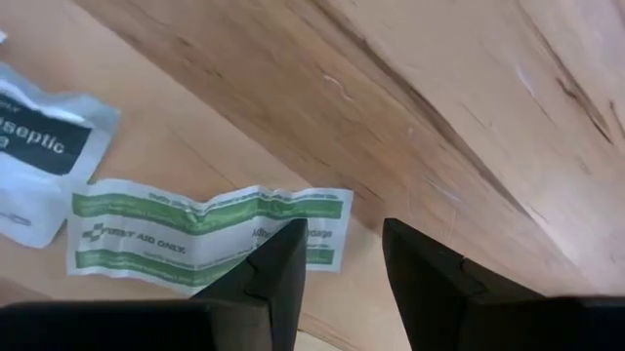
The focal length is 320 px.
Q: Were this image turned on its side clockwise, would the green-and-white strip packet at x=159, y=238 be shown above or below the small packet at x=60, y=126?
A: Below
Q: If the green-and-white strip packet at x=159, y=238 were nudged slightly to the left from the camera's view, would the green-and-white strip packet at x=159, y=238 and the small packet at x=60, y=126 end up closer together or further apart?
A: Closer together
